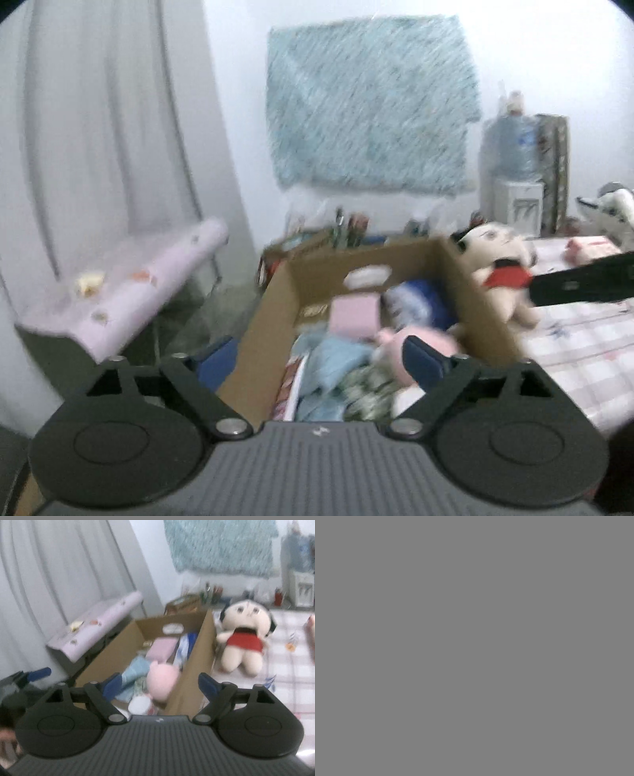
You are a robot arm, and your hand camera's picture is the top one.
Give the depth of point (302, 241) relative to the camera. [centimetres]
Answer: That's 155.9 cm.
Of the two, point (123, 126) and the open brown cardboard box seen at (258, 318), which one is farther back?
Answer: I'd go with point (123, 126).
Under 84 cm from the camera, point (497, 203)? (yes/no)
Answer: no
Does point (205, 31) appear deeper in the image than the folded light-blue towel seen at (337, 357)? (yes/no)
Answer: yes
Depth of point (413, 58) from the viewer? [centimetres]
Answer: Approximately 141.1 cm.
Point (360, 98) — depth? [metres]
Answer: About 1.602 m.
